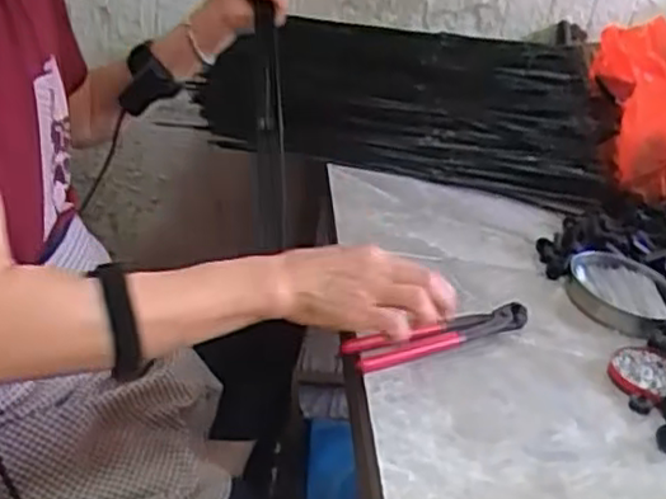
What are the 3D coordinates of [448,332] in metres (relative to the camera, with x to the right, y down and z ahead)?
(0.105, 0.075, 0.740)

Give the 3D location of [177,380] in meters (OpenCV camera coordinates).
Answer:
(-0.164, 0.139, 0.876)

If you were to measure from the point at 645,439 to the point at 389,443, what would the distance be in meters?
0.223

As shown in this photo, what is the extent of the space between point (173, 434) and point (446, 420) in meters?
0.333

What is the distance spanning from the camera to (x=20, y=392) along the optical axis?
2.559 feet

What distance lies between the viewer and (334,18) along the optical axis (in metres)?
1.416

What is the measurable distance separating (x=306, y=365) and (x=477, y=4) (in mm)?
796

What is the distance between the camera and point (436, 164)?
3.736 feet

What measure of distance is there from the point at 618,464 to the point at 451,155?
0.606 meters

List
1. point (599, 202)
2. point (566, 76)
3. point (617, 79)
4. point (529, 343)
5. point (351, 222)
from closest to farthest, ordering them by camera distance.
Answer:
point (529, 343)
point (351, 222)
point (599, 202)
point (566, 76)
point (617, 79)

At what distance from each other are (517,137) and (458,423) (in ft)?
2.210

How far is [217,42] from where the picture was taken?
98.4 cm

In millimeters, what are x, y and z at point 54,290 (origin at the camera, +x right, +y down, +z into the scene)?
(-192, 29, 580)

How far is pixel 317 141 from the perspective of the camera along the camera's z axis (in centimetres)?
121.1

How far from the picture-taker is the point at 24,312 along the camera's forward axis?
0.570 meters

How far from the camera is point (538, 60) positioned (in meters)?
1.307

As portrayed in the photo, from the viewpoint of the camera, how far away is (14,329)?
568 mm

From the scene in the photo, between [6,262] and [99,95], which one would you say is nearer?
[6,262]

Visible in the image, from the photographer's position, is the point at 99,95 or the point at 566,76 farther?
the point at 566,76

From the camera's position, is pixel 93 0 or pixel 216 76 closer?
pixel 216 76

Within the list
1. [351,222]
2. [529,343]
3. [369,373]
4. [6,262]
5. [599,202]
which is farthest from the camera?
[599,202]

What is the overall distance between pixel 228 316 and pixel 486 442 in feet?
0.716

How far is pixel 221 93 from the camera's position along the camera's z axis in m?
1.122
